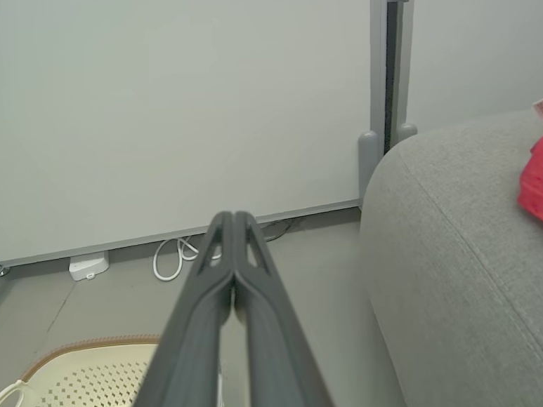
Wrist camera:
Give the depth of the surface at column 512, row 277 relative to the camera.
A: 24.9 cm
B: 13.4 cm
A: 24.9 cm
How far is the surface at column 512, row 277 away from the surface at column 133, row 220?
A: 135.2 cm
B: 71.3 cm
B: 71.3 cm
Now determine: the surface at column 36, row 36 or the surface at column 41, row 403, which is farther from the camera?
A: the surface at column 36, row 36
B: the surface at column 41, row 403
A: the surface at column 36, row 36
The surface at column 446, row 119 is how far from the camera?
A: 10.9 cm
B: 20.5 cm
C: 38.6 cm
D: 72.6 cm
D: 72.6 cm
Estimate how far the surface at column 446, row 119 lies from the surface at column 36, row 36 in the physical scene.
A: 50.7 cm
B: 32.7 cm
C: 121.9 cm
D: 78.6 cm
D: 78.6 cm
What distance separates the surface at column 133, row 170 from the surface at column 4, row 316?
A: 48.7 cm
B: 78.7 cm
A: 48.7 cm
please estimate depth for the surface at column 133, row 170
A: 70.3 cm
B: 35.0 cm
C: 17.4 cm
A: 70.3 cm
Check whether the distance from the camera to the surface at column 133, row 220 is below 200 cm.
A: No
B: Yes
B: Yes
